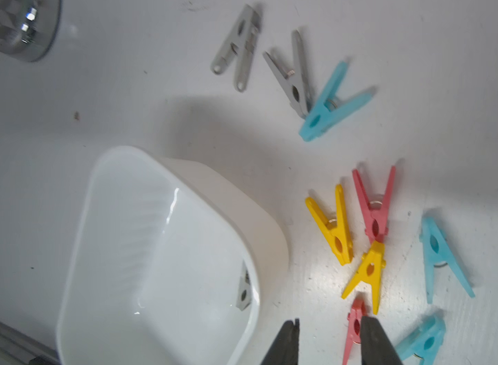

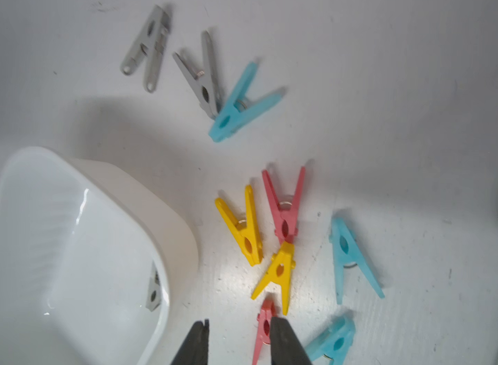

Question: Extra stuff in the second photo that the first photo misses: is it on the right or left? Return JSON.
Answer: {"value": "right"}

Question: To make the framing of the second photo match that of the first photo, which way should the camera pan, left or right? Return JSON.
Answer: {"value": "left"}

